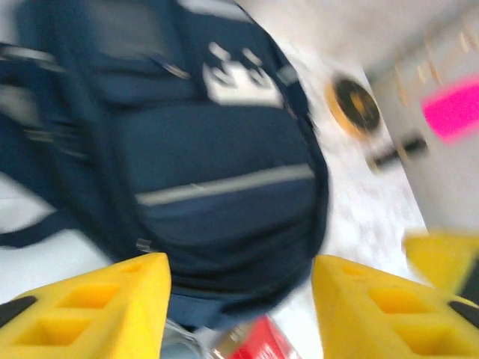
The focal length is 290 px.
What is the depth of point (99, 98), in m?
0.297
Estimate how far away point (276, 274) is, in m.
0.308
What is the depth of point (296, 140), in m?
0.409
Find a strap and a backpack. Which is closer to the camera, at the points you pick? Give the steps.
Strap: pixel (57, 221), depth ≈ 27.6 cm
Backpack: pixel (172, 145), depth ≈ 31.0 cm
Compare the depths: 27.6 < 31.0
Closer: strap
